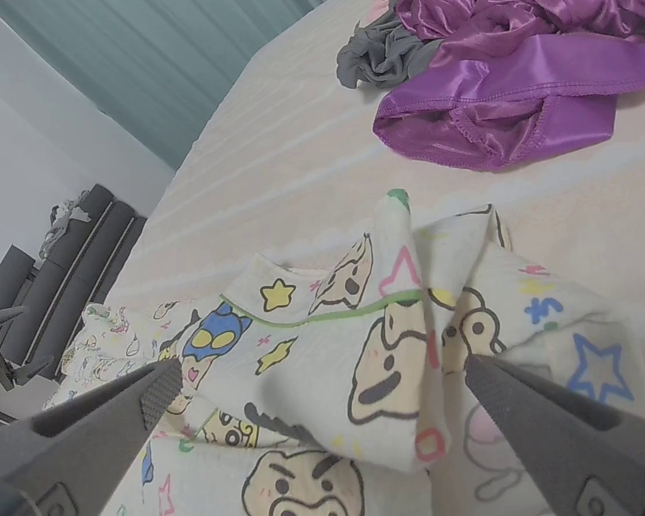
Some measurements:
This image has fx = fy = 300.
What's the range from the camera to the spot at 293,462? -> The spot at 293,462 sits about 11.2 centimeters away.
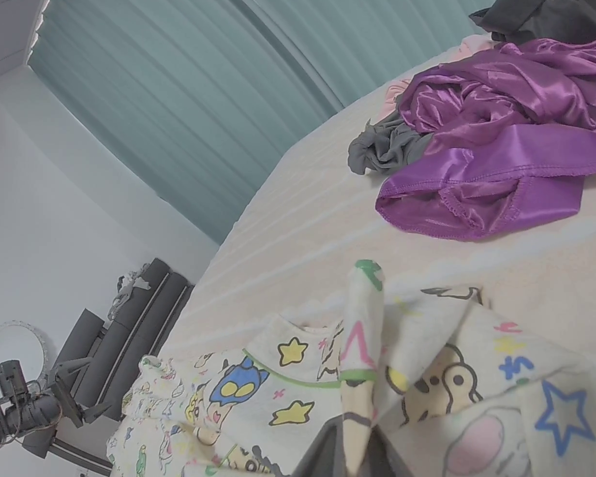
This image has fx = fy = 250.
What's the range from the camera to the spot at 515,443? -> The spot at 515,443 sits about 4.8 centimeters away.
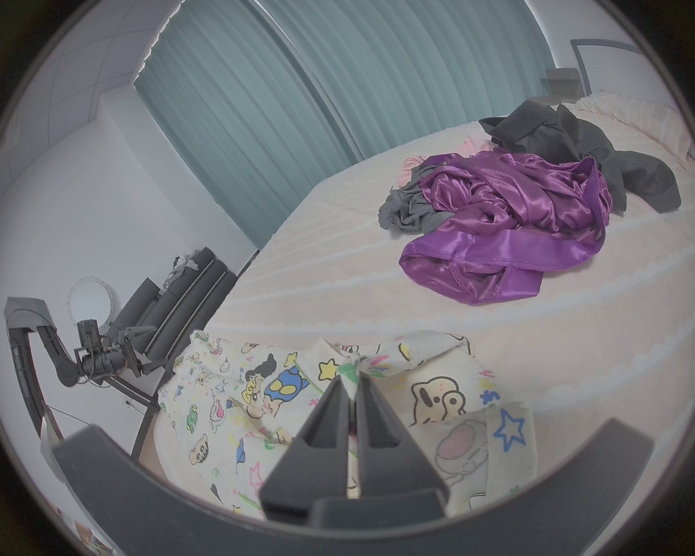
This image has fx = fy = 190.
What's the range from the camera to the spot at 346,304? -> The spot at 346,304 sits about 24.0 centimeters away.
